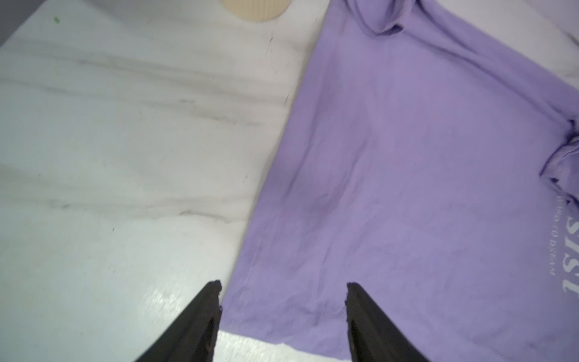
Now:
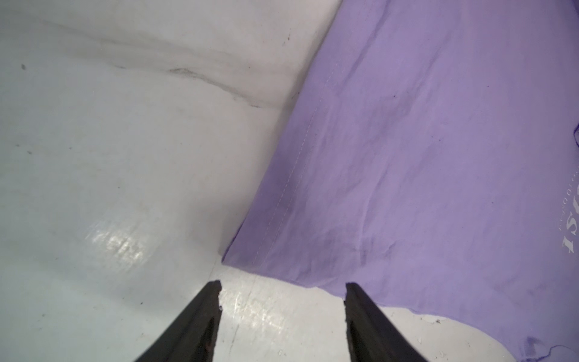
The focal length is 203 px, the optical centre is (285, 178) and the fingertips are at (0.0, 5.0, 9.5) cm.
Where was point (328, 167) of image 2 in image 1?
[280, 253]
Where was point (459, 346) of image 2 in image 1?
out of view
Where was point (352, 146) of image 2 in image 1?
[297, 235]
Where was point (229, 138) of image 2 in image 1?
[213, 245]
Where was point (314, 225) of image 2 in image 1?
[274, 296]
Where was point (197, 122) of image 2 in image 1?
[194, 239]
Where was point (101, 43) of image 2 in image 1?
[146, 208]
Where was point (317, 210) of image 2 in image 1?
[275, 285]
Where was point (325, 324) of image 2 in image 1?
out of view
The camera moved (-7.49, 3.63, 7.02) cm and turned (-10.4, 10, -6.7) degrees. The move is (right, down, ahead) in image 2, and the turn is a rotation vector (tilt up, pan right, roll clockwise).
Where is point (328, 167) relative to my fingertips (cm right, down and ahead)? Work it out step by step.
Same point in image 1: (280, 253)
Lens distortion: small
With the camera's turn undone = (280, 253) rotated by (10.4, -10, 6.7) degrees = (239, 211)
Shift in x = 239 - 328 = -89 px
Pixels from centre = 239 - 285 = -46 px
Depth = (focal length * move right - pixels from centre * move ahead) / shift = (203 * (-7.49) - (-46) * 7.02) / (-89) = (-1520.47 - (-322.92)) / (-89) = -1197.55 / (-89) = 13.5 cm
Right of the camera = (x - centre x) * depth / focal length = (328 - 285) * 13.5 / 203 = 2.9 cm
Down from the camera = (y - centre y) * depth / focal length = (167 - 178) * 13.5 / 203 = -0.7 cm
From the fingertips = (right, down, depth) - fingertips = (2.9, -0.7, 13.5) - (0.0, 5.0, 9.5) = (2.9, -5.7, 4.0) cm
Between the fingers? no
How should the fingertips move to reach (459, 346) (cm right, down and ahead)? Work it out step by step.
Same point in image 1: out of view, so can't triangulate
Depth by eye: about 19.9 cm
Right of the camera: about 17.1 cm
Down from the camera: about 15.5 cm
From the fingertips = (right, down, depth) - fingertips = (17.1, 15.5, 19.9) - (0.0, 5.0, 9.5) = (17.1, 10.5, 10.4) cm
Between the fingers? no
